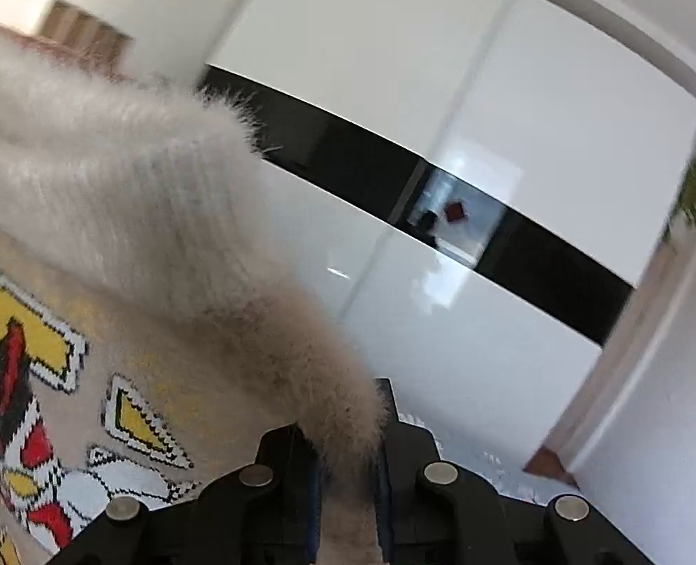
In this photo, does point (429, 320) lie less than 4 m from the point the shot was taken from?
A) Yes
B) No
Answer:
A
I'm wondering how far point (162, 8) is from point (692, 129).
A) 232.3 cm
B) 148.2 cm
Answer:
A
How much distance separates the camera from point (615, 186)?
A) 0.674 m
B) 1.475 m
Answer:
B
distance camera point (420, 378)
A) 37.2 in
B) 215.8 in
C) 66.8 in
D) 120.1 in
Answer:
C
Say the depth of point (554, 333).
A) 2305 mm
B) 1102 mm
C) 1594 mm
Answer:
C
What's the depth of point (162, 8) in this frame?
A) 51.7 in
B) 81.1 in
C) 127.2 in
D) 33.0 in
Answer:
A
